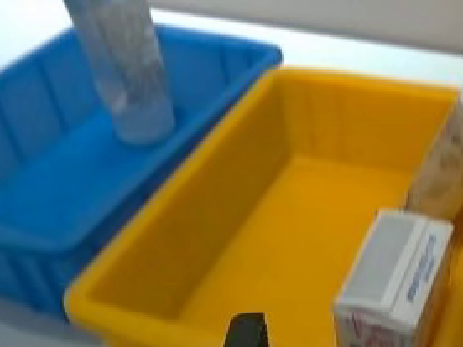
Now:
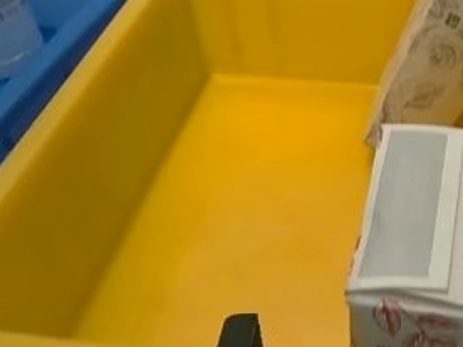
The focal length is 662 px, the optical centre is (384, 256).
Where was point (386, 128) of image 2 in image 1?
[381, 210]
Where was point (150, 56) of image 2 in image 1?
[247, 142]
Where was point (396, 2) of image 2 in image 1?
[431, 118]
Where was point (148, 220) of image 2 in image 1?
[230, 257]
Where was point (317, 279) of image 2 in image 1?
hidden
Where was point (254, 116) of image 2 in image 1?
[317, 190]
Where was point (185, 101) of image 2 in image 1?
[269, 174]
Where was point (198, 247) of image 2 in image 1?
[262, 280]
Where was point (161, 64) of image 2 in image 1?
[255, 148]
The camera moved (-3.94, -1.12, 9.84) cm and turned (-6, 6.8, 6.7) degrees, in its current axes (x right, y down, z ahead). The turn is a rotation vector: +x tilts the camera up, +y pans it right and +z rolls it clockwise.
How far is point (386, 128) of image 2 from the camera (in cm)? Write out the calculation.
Same point in image 1: (381, 210)
Lens distortion: small
With the camera's turn undone = (381, 210) rotated by (6, -6.8, -6.7) degrees = (292, 144)
Shift in x = 292 - 386 = -94 px
Pixels from centre = 292 - 384 = -92 px
Depth = (focal length * move right - pixels from centre * move ahead) / shift = (662 * (-3.94) - (-92) * 9.84) / (-94) = (-2608.28 - (-905.28)) / (-94) = -1703 / (-94) = 18.1 cm
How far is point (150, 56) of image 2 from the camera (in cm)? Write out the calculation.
Same point in image 1: (247, 142)
Lens distortion: small
With the camera's turn undone = (247, 142) rotated by (6, -6.8, -6.7) degrees = (141, 87)
Shift in y = 87 - 56 = 31 px
Pixels from centre = 87 - 256 = -169 px
Depth = (focal length * move down - pixels from centre * move ahead) / shift = (662 * (-1.12) - (-169) * 9.84) / 31 = (-741.44 - (-1662.96)) / 31 = 921.52 / 31 = 29.7 cm
